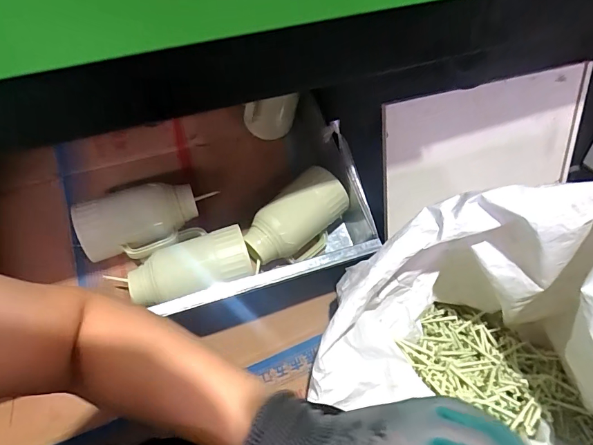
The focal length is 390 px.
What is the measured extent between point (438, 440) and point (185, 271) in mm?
668

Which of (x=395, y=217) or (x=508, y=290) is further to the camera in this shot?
(x=395, y=217)

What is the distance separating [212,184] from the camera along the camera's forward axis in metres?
1.121

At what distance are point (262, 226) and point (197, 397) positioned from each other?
0.620m

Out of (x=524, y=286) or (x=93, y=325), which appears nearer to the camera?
(x=93, y=325)

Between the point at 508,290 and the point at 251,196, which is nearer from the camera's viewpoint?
the point at 508,290

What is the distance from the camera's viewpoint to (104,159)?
107.7 cm

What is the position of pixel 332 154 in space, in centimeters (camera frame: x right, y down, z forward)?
(10.1, -19.3, 110.7)

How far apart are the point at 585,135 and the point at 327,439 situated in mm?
1263

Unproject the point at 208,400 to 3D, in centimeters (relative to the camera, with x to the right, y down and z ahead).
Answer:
(-6.4, 12.8, 28.2)

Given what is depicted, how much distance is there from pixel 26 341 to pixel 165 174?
82.9 cm

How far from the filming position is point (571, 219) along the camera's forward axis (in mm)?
641

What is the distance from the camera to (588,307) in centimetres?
65.0

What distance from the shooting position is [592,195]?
62.2 cm

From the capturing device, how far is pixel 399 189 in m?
1.016

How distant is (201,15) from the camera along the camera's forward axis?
0.368m

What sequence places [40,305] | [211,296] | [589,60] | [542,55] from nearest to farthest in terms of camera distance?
1. [40,305]
2. [211,296]
3. [542,55]
4. [589,60]

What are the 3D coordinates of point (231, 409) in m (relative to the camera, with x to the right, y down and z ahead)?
(-0.046, 0.132, 0.276)

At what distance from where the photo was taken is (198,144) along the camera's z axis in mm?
1093

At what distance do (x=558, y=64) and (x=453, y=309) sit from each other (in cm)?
64.6

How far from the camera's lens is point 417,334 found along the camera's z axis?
0.940 metres

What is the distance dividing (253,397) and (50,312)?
16.6 cm

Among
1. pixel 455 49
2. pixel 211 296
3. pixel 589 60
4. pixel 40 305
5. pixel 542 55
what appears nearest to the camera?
pixel 40 305
